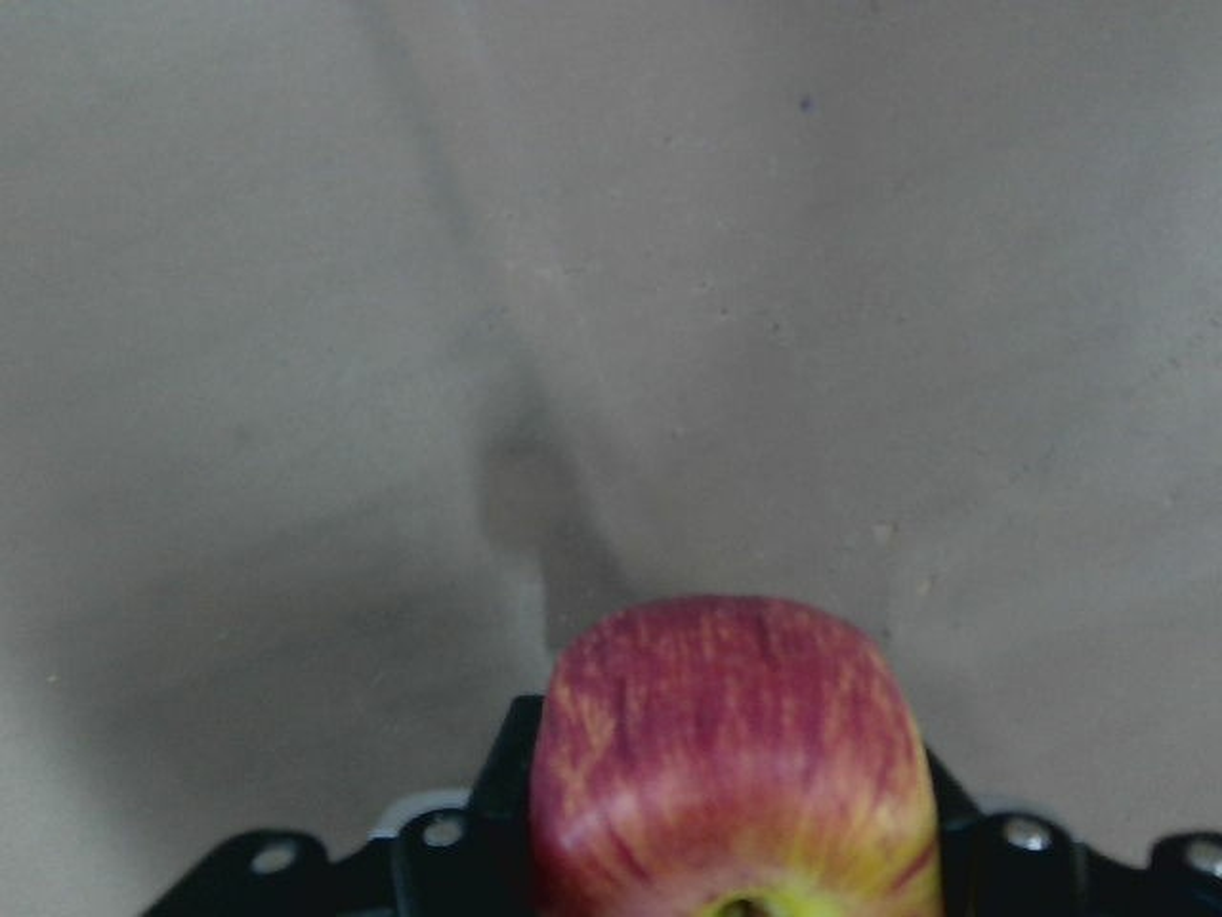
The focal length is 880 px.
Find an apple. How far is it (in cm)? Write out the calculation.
Location: (728, 768)
Endpoints: (533, 756), (925, 756)
Size in pixels = 925 − 533 = 392 px
Actual size ≈ 5.2 cm
Distance = focal length × actual size ÷ size in pixels = 880 × 5.2 ÷ 392 = 11.7 cm
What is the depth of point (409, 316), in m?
0.147
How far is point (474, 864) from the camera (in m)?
0.105
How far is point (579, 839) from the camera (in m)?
0.110
